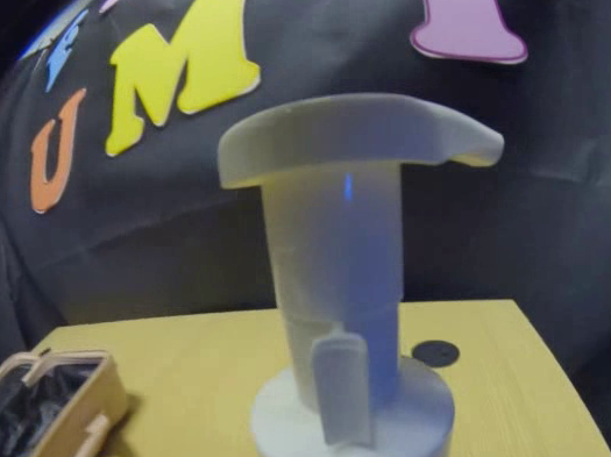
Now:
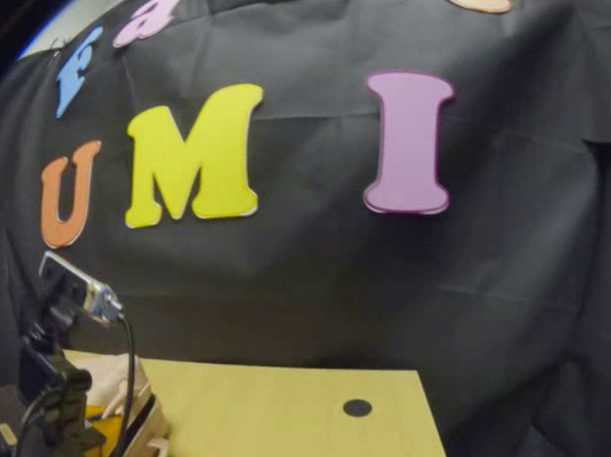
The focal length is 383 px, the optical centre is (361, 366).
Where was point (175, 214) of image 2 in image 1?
[158, 120]
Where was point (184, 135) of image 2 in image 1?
[169, 38]
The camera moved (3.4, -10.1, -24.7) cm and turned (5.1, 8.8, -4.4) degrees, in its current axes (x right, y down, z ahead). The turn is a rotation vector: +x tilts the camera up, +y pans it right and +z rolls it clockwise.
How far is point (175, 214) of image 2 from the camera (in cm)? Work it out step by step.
In image 1: (158, 120)
Lens distortion: too large to triangulate
Estimated depth ≈ 71.2 cm
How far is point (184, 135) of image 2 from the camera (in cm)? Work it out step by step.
In image 1: (169, 38)
Lens distortion: too large to triangulate
Estimated depth ≈ 62.0 cm
